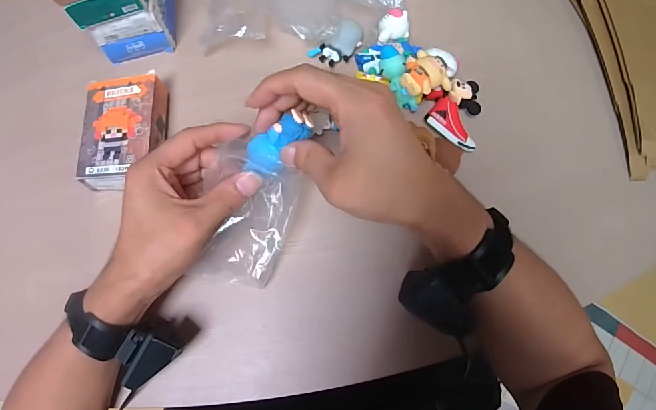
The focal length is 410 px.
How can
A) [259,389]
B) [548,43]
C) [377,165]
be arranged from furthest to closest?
[548,43] > [259,389] > [377,165]

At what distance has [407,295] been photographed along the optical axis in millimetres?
291

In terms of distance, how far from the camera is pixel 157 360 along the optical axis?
29.6cm

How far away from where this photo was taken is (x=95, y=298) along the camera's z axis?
10.75 inches

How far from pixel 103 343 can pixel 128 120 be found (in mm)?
213

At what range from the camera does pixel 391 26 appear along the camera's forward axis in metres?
0.40

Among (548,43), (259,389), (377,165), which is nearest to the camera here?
(377,165)

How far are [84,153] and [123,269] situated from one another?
0.15 m

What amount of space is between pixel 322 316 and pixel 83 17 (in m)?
0.38

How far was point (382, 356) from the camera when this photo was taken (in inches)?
14.16

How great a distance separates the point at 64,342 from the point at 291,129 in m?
0.25

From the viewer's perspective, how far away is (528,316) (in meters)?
0.28

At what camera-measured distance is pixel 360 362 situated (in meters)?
0.36

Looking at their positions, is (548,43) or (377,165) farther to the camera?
(548,43)

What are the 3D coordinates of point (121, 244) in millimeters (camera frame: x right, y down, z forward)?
(-153, 32, 278)

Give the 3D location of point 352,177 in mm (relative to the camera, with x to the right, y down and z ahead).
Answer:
(15, -17, 255)

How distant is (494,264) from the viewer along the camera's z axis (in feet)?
0.93

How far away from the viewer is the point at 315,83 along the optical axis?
25.0 cm

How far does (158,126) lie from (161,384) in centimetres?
25.3

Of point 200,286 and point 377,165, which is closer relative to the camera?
point 377,165

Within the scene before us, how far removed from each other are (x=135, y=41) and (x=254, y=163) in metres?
0.23

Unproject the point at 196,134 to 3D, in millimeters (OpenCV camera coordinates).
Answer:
(-99, -54, 298)
